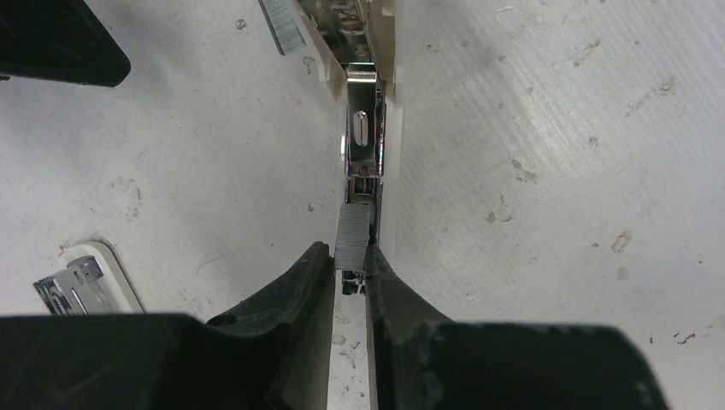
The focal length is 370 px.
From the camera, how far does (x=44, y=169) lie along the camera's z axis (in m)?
0.205

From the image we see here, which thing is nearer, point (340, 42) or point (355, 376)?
point (340, 42)

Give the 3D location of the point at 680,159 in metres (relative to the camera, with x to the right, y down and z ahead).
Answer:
(0.146, -0.023, 0.167)

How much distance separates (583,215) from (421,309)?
13.5 cm

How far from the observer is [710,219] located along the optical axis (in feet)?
0.560

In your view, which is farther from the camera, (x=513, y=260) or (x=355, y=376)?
(x=355, y=376)

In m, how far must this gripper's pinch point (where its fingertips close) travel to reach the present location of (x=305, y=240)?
0.053

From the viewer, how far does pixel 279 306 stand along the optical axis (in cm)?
8.3

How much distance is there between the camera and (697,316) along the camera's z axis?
18.1 centimetres

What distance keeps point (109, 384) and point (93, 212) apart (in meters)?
0.221

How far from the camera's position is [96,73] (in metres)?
0.128

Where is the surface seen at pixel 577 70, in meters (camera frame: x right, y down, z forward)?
(0.097, -0.062, 0.163)

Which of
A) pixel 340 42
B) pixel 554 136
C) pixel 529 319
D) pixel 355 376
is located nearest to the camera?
pixel 340 42

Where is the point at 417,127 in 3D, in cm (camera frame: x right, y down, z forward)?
(2.7, -3.9, 17.7)

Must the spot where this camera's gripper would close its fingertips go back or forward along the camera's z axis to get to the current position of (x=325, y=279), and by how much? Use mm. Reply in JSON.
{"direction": "back", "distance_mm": 37}

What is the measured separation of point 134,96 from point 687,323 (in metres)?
0.303

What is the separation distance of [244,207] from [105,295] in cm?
9.7

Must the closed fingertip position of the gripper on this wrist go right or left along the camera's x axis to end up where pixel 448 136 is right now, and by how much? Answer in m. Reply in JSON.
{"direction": "right", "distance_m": 0.047}

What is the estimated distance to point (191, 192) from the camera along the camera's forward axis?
0.198m

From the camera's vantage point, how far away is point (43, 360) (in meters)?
0.031

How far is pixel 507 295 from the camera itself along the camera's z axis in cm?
19.0

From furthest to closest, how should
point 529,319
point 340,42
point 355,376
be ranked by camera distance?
point 355,376 > point 529,319 > point 340,42

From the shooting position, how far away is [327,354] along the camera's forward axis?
4.76 inches

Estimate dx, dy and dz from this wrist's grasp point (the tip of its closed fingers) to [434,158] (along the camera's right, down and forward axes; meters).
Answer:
(0.041, -0.042, 0.030)

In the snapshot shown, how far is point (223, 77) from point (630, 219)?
209mm
